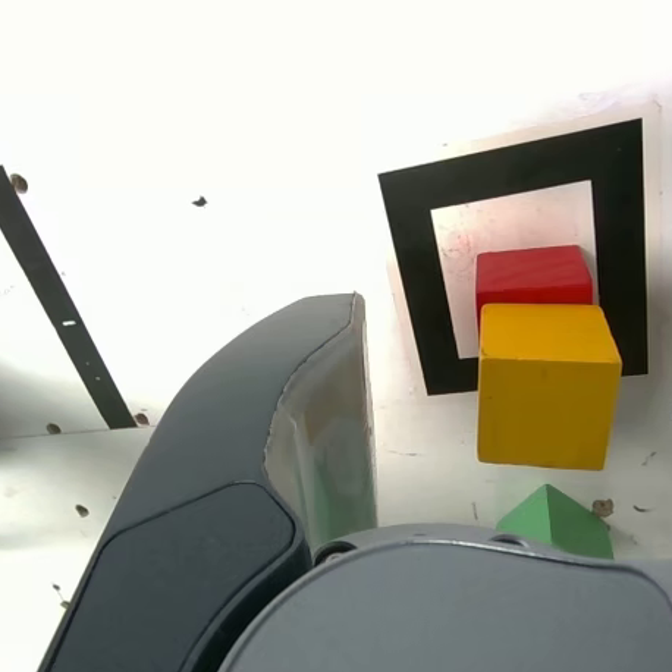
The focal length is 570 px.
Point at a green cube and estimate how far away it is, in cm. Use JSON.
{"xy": [556, 523], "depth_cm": 26.7}
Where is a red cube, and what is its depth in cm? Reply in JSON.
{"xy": [533, 273], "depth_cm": 20.9}
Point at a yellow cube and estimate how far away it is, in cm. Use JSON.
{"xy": [548, 383], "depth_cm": 16.9}
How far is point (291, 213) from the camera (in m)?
0.25
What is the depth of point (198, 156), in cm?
24.1
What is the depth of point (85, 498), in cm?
36.9
